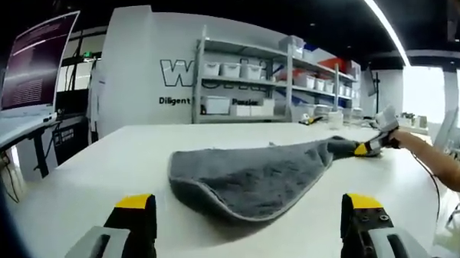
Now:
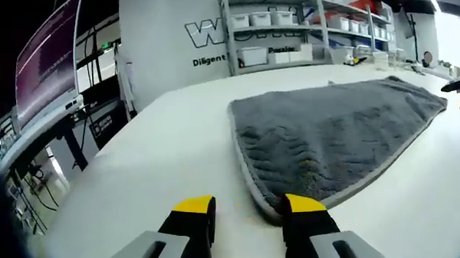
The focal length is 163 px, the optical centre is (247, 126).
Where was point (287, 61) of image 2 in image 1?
[248, 115]
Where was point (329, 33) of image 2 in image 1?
[293, 90]
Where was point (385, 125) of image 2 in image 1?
[302, 186]
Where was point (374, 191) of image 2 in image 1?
[263, 241]
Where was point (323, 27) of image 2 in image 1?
[289, 84]
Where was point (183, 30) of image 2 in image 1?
[158, 65]
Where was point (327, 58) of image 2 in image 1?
[287, 115]
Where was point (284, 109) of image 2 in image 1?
[214, 166]
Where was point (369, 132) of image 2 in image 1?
[280, 193]
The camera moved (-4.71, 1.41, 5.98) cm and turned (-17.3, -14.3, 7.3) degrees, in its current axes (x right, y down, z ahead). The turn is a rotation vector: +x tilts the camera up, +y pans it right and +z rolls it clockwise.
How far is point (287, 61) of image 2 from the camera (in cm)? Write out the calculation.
In image 1: (248, 115)
Lens distortion: too large to triangulate
Depth ≈ 224.8 cm
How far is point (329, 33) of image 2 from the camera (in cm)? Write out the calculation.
In image 1: (293, 90)
Lens distortion: too large to triangulate
Depth ≈ 275.8 cm
